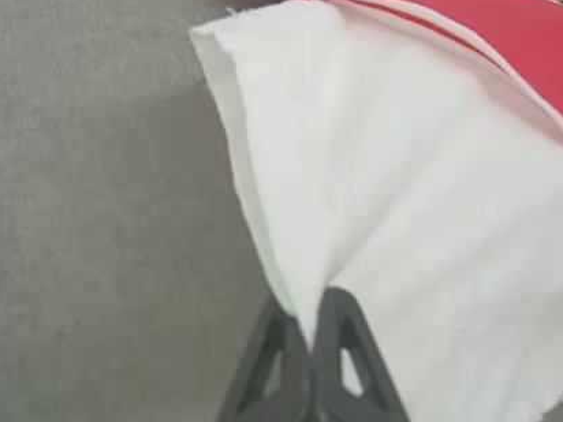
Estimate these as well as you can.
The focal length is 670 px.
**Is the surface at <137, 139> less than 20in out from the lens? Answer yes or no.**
Yes.

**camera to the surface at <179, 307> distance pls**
23cm from the camera.

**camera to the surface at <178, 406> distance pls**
Roughly 22cm.

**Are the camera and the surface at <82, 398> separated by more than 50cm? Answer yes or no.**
No.

